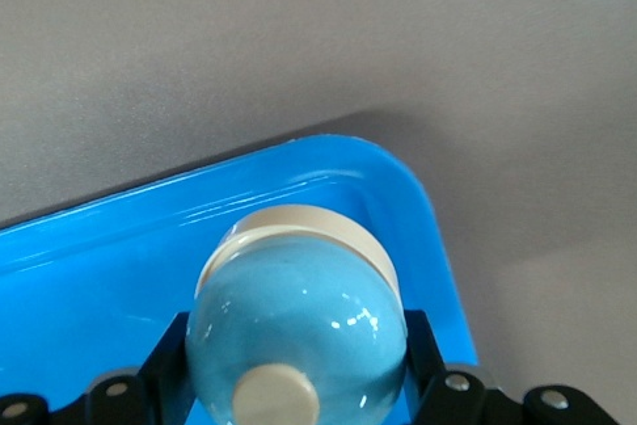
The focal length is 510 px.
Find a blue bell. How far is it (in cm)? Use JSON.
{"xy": [295, 356], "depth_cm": 11.7}
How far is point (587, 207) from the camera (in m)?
0.204
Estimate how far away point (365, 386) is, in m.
0.121
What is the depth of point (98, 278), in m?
0.227
